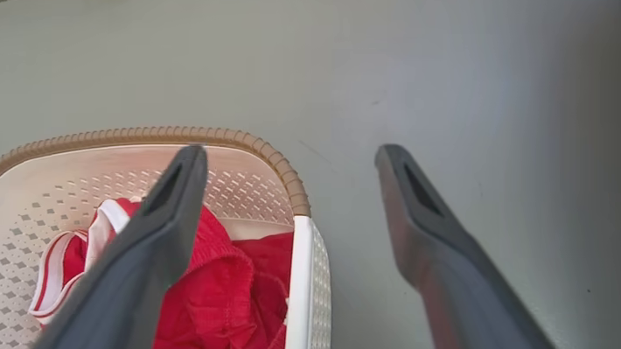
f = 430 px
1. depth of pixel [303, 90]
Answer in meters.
About 0.427 meters.
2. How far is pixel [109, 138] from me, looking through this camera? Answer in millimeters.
Close to 305 millimeters.
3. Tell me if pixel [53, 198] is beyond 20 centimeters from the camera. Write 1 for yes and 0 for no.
1
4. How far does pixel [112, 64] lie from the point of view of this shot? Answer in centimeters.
Around 52.3 centimeters.
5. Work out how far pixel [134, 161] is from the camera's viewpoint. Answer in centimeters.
Approximately 32.0 centimeters.
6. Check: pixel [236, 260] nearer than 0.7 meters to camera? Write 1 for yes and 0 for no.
1
